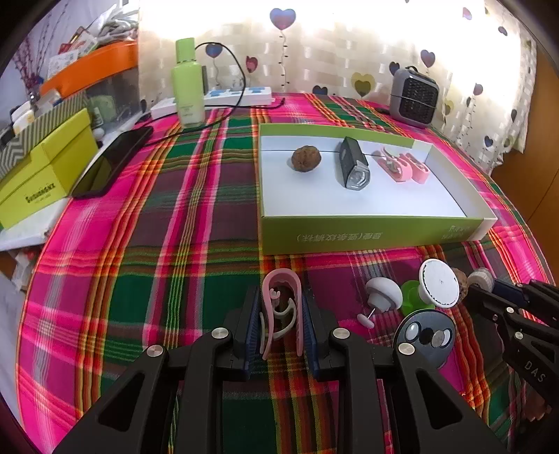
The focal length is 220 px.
If the items were listed from top to bottom as they appear in the image, would the pink clip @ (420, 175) come after the green bottle @ (187, 73)? Return JSON. Answer: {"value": "yes"}
Viewed upside down, would the green bottle @ (187, 73) look lower in the photo than the phone? Return JSON. Answer: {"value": "yes"}
Suppose the robot picks up the green bottle @ (187, 73), then the walnut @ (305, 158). Which way does its hand move between the picks, left or right? Return JSON. Answer: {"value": "right"}
Of the phone and the green bottle @ (187, 73), how many sit further left in the photo than the green bottle @ (187, 73): one or none? Return JSON. Answer: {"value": "one"}
In a mirror-image copy of this picture, where would the walnut be relative to the phone: right or left? Return JSON. Answer: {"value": "left"}
If you swept your gaze across the photo from one side edge to the other, which edge, left or right, should you start from to reach the pink clip as late as possible? Return JSON. Answer: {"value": "left"}
